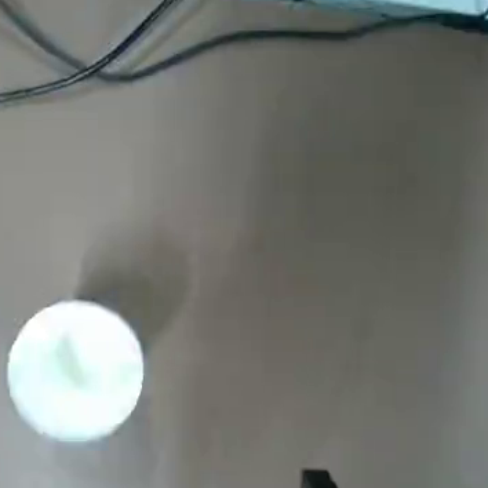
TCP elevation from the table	214 millimetres
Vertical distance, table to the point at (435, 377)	0 millimetres
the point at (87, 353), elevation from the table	92 millimetres
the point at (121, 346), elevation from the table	93 millimetres
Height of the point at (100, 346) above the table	93 millimetres
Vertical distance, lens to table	371 millimetres
